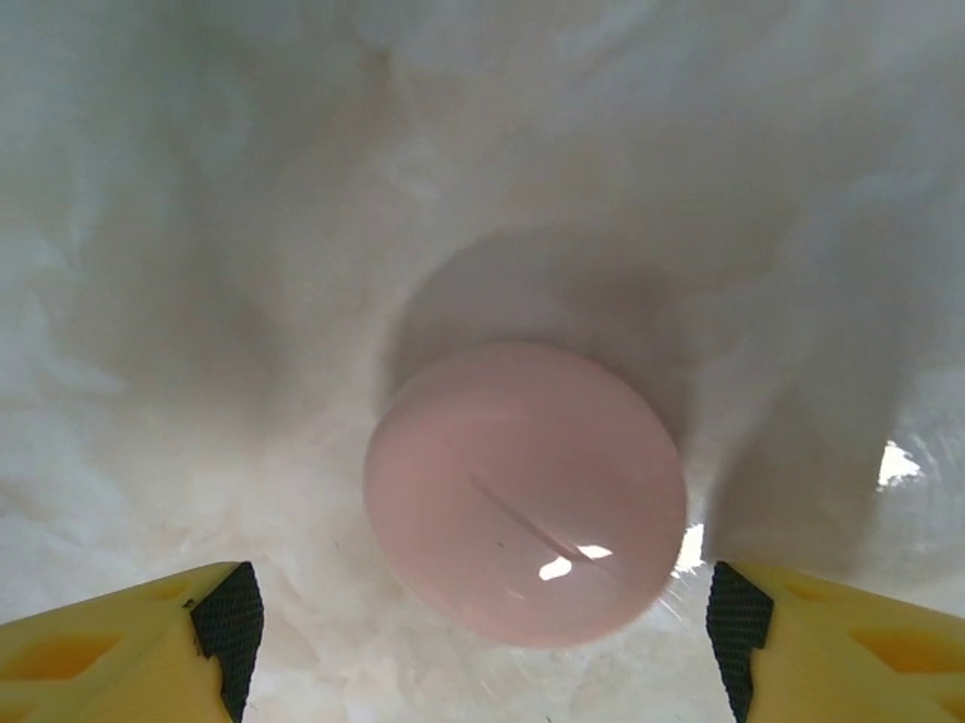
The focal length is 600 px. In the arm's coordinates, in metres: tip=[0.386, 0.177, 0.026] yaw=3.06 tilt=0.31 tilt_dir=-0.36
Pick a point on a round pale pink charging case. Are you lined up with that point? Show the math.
Round pale pink charging case: at (528, 496)
Where the gripper would land: (486, 591)
Gap right in the image ~ 0.006 m
Gap up in the image ~ 0.021 m
Image right, in the arm's axes = (cos(yaw), sin(yaw)) = (cos(3.06), sin(3.06)) = (-0.997, 0.082)
Image up, in the arm's axes = (-sin(yaw), cos(yaw)) = (-0.082, -0.997)
Move = gap right * image right + gap up * image up = 0.006 * (-0.997, 0.082) + 0.021 * (-0.082, -0.997) = (-0.008, -0.020) m
Target = tip + move = (0.386, 0.177) + (-0.008, -0.020) = (0.378, 0.157) m
Length of the move = sqrt((-0.008)**2 + (-0.020)**2) = 0.022 m
Lined up (within 0.02 m)? 0.022 >= 0.02, so no
